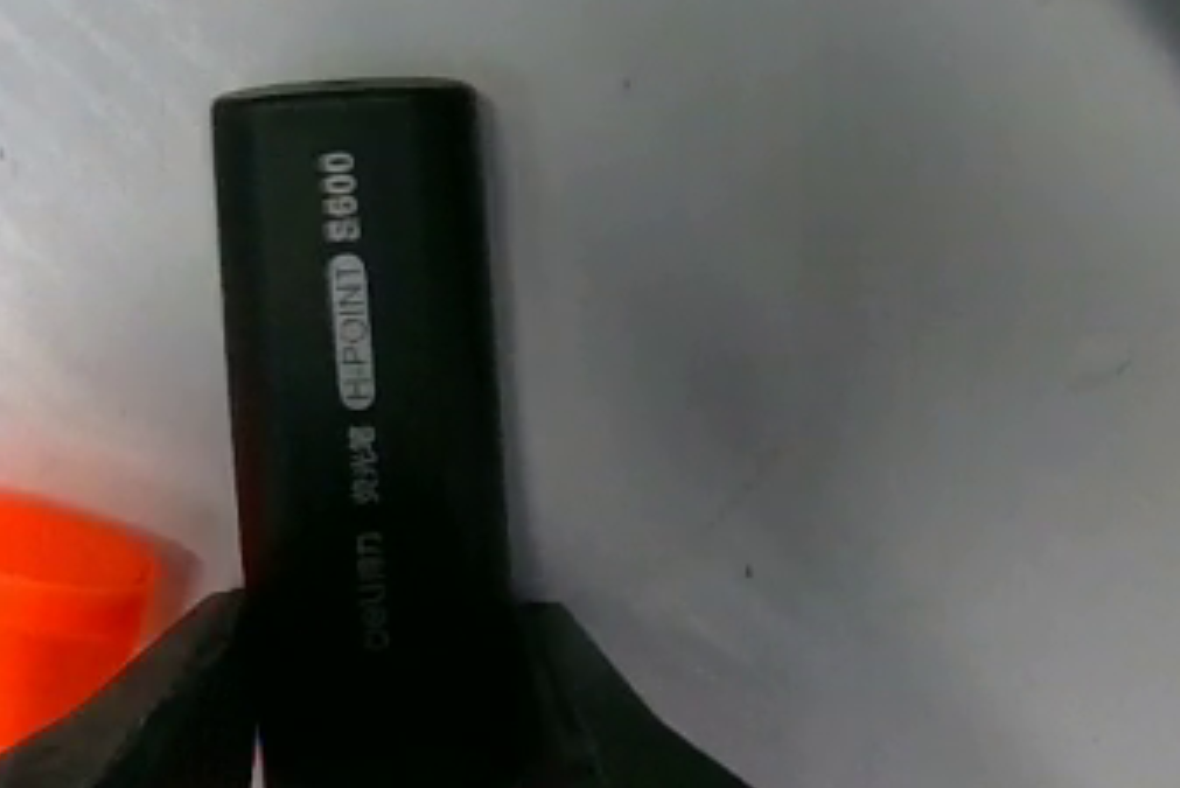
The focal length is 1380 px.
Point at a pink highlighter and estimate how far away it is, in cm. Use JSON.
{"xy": [355, 253], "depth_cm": 12.2}
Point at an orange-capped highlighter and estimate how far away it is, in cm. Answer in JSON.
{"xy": [12, 607], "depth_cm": 13.8}
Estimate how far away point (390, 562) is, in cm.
12.9
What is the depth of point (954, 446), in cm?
14.2
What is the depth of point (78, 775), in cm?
9.4
